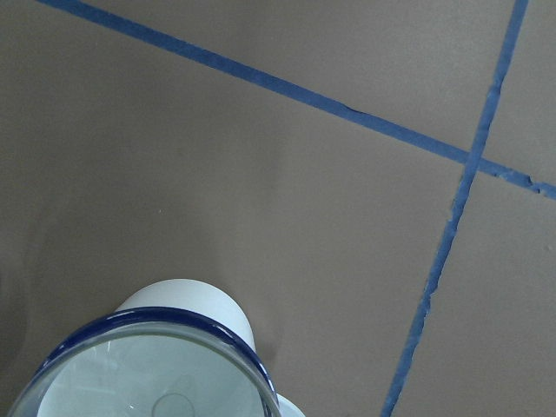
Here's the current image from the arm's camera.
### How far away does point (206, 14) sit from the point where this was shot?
I'd say 26.7 centimetres.

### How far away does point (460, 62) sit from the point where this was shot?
I'd say 28.8 centimetres.

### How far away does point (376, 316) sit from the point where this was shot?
I'd say 28.6 centimetres.

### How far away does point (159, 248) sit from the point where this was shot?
I'd say 26.6 centimetres.

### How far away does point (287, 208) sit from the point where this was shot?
I'd say 27.6 centimetres.

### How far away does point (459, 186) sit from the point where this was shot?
I'd say 29.1 centimetres.

